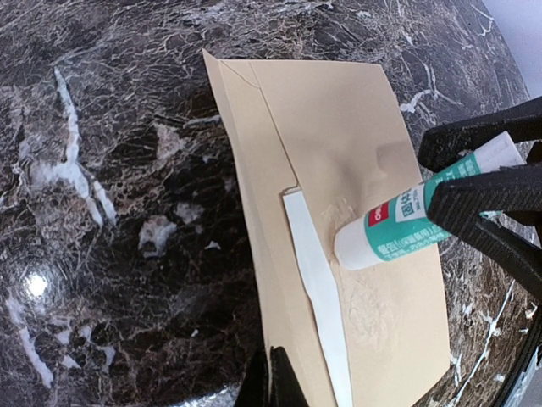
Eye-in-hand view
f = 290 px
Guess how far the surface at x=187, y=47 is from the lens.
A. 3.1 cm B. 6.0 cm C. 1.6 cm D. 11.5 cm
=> D
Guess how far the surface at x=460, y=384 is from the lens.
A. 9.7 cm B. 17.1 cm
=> B
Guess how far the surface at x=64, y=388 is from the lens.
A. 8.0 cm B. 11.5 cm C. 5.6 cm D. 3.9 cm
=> A
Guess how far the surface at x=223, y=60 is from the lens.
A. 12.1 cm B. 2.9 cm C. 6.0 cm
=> A
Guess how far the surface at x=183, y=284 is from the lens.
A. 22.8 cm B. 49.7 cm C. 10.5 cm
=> C
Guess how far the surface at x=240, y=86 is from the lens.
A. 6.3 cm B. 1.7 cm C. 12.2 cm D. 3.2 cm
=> C
